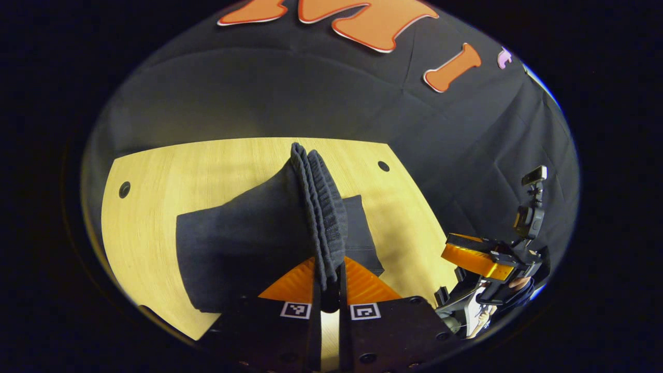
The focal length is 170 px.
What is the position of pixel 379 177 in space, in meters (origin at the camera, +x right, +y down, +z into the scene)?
(0.151, -0.042, 0.503)

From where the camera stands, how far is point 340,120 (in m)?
0.425

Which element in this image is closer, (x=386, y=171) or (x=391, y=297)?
(x=391, y=297)

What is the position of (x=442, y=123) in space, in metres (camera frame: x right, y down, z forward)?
(0.432, -0.293, 0.493)

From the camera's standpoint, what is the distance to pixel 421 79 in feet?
0.949

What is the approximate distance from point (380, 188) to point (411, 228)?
0.584 feet

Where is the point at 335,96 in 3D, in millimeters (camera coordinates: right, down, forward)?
(9, -244, 328)

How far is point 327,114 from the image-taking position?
0.387 m

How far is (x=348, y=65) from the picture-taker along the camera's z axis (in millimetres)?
239

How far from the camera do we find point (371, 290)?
0.276 ft

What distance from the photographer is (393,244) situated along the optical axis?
39.6 centimetres

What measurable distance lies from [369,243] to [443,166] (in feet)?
2.084

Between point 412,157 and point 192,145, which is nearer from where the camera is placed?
point 192,145

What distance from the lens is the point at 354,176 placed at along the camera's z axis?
446 mm

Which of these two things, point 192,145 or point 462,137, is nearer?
point 192,145

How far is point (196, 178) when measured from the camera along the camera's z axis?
10.95 inches

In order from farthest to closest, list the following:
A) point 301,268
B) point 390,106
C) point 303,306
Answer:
1. point 390,106
2. point 301,268
3. point 303,306

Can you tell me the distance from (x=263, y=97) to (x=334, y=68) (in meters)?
0.159

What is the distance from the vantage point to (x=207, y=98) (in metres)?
0.207

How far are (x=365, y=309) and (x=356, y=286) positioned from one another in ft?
0.088

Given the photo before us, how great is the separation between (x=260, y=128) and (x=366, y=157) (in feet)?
1.120

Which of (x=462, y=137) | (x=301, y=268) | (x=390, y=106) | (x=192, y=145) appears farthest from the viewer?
(x=462, y=137)

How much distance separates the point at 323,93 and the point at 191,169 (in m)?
0.362
